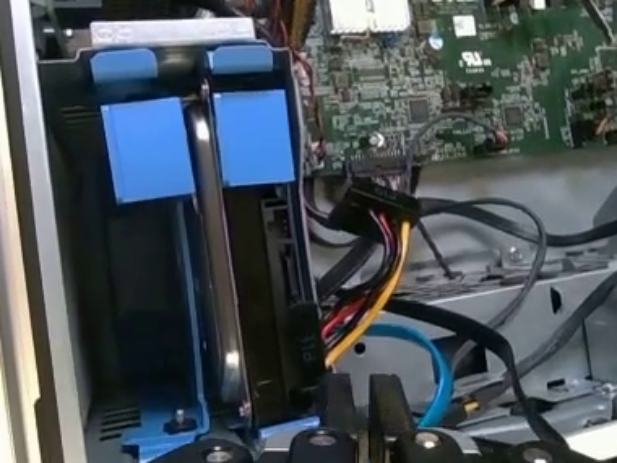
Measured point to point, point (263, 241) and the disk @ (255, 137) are 30 mm apart.
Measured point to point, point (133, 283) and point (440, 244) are 166 mm apart.
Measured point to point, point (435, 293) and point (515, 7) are 185 mm apart.
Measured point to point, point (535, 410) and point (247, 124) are 151 mm apart.
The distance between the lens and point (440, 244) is 357 mm.
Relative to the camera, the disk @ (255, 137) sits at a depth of 180 mm.
